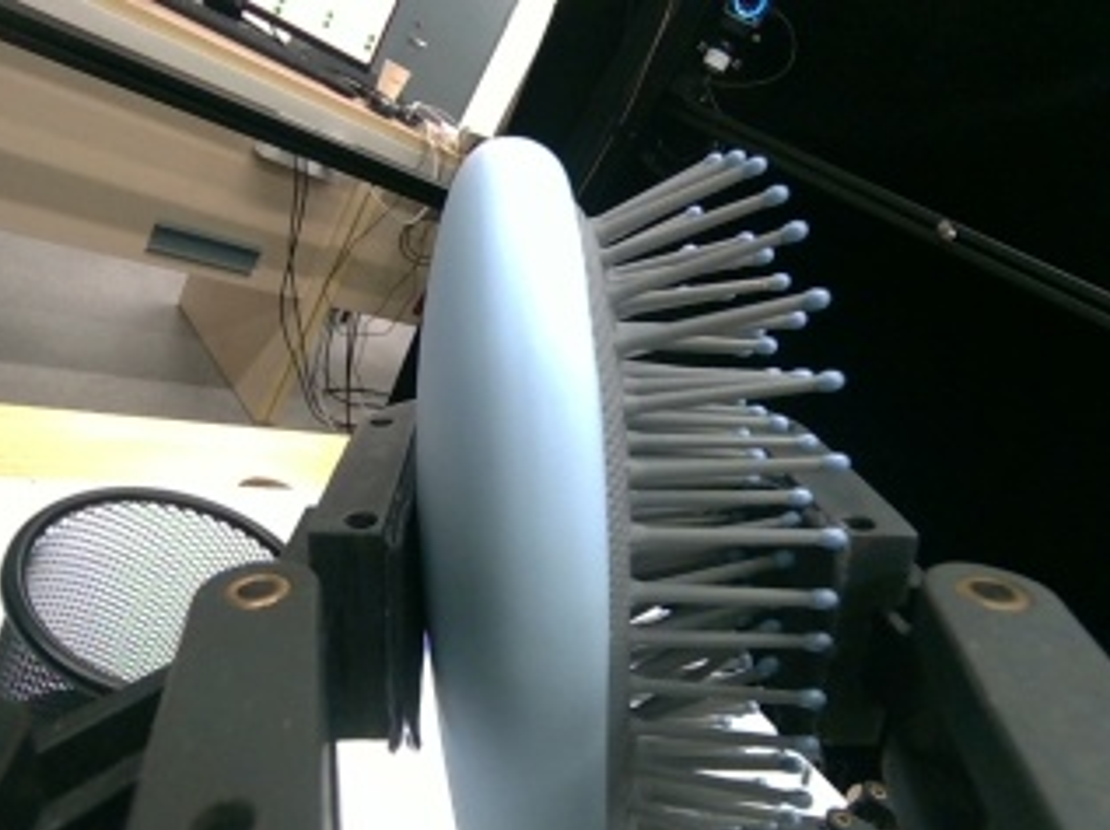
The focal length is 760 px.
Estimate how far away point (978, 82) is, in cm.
109.3
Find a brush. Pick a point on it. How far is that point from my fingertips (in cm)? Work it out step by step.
Where the fingertips would meet: pixel (559, 470), depth: about 11.4 cm
Brush: pixel (600, 569), depth: about 7.0 cm
Forward = object depth - fingertip depth = 7.0 - 11.4 = -4.4 cm
Right of the fingertips: about 0.0 cm
Down from the fingertips: about 0.6 cm
Distance = sqrt(forward^2 + right^2 + down^2) = sqrt((-4.4)^2 + 0.0^2 + 0.6^2) = 4.4 cm
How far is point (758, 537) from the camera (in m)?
0.081
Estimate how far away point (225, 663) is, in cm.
6.2
